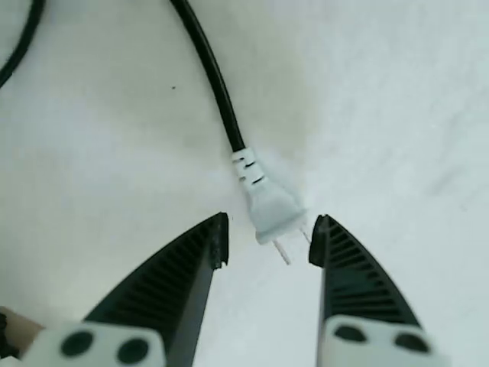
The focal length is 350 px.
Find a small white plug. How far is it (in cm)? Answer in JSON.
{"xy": [277, 212], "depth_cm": 14.5}
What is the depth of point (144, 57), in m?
0.120
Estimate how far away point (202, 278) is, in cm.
10.7
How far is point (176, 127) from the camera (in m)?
0.131
